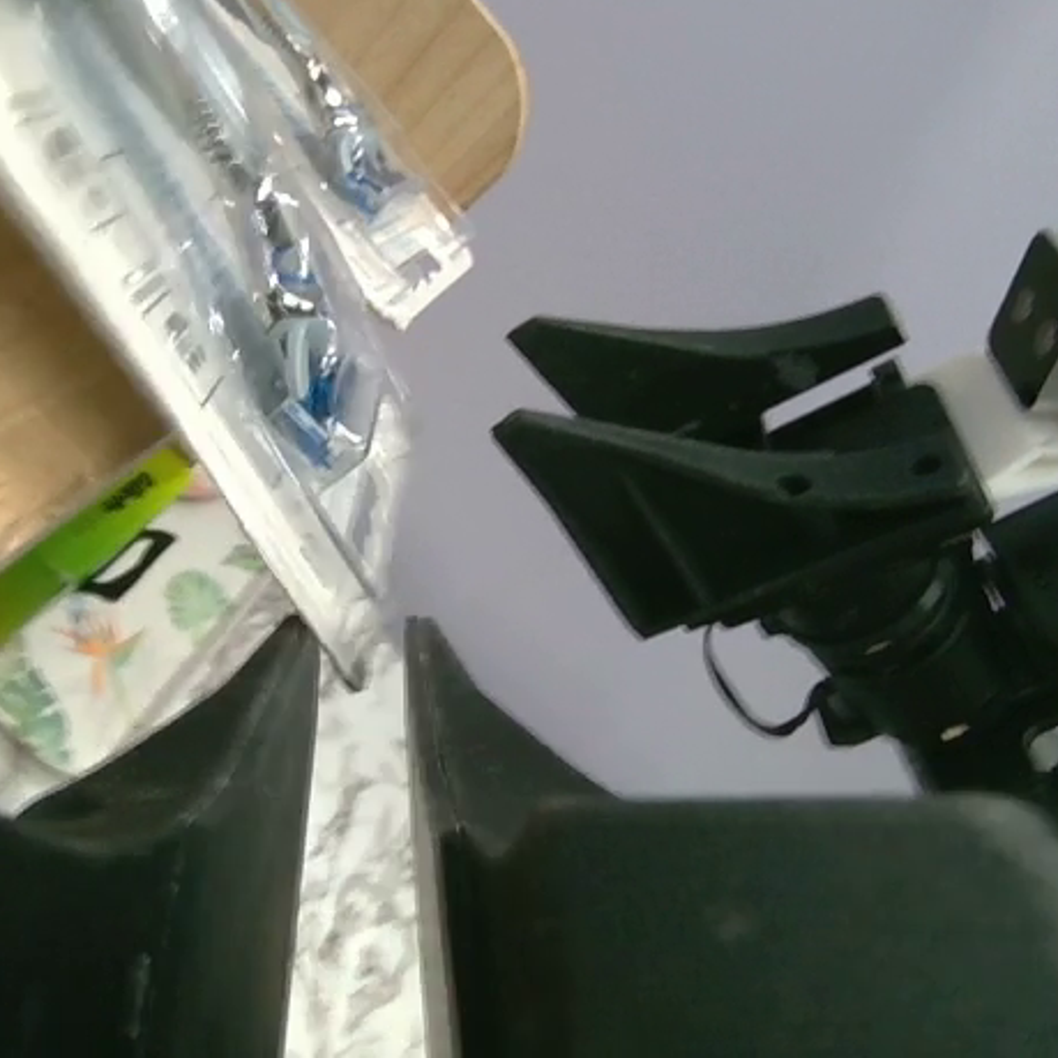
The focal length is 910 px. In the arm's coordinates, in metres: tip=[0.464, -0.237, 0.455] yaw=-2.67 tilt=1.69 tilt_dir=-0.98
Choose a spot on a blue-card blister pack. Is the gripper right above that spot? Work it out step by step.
Blue-card blister pack: pixel (86, 79)
Spot straight below the gripper: (355, 632)
Offset right in the picture ≈ -0.081 m
Offset up in the picture ≈ 0.063 m
Picture right, in the arm's axes = (cos(yaw), sin(yaw)) = (cos(-2.67), sin(-2.67)) = (-0.891, -0.454)
Picture up, in the arm's axes = (-sin(yaw), cos(yaw)) = (0.454, -0.891)
Move = offset right × picture right + offset up × picture up = -0.081 × (-0.891, -0.454) + 0.063 × (0.454, -0.891) = (0.101, -0.019) m
Goal = tip + move = (0.464, -0.237) + (0.101, -0.019) = (0.565, -0.256) m
Length of the move = √(0.101² + (-0.019)²) = 0.103 m
Lined up (within 0.02 m)? 0.103 ≥ 0.02, so no
